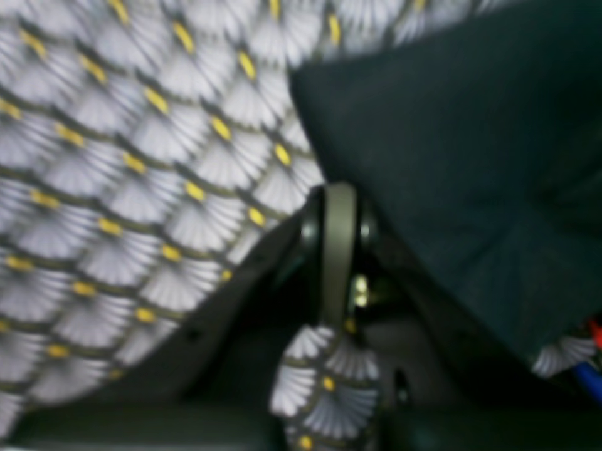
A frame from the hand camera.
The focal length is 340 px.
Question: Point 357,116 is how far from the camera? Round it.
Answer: I'd say 13 cm.

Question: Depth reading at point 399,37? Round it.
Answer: Approximately 13 cm.

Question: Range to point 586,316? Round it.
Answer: Close to 13 cm.

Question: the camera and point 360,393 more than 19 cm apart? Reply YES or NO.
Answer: NO.

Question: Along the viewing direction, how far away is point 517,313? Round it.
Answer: It's 13 cm away.

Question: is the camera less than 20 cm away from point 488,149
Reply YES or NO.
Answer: YES.

